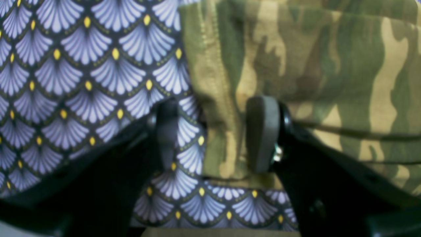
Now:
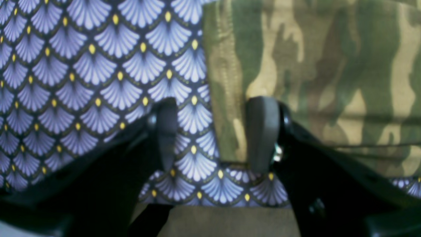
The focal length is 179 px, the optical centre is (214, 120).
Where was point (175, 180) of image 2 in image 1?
[152, 199]
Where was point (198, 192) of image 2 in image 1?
[177, 211]
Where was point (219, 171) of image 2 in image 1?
[201, 188]
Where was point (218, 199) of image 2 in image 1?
[198, 219]
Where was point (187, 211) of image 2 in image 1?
hidden
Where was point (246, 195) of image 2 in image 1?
[228, 212]
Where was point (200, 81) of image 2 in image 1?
[183, 92]
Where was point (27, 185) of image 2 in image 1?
out of view
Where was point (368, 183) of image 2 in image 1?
on the gripper
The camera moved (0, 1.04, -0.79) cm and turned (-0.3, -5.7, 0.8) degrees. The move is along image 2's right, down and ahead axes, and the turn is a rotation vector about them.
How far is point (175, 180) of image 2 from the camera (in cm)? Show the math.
Same point in image 1: (152, 199)
Lens distortion: small
With the camera's turn undone = (152, 199) rotated by (0.3, 5.7, -0.8) degrees = (173, 196)
Disparity in y = 196 - 180 = 16 px
Pixels from centre = 196 - 120 = 76 px
Depth = (focal length × move down - pixels from centre × move ahead) / disparity = (179 × 1.04 - 76 × (-0.79)) / 16 = (186.16 - (-60.04)) / 16 = 246.2 / 16 = 15.4 cm
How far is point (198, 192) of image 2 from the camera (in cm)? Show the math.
Same point in image 1: (177, 211)
Lens distortion: small
With the camera's turn undone = (177, 211) rotated by (0.3, 5.7, -0.8) degrees = (197, 209)
Disparity in y = 209 - 192 = 17 px
Pixels from centre = 209 - 120 = 89 px
Depth = (focal length × move down - pixels from centre × move ahead) / disparity = (179 × 1.04 - 89 × (-0.79)) / 17 = (186.16 - (-70.31)) / 17 = 256.47 / 17 = 15.1 cm
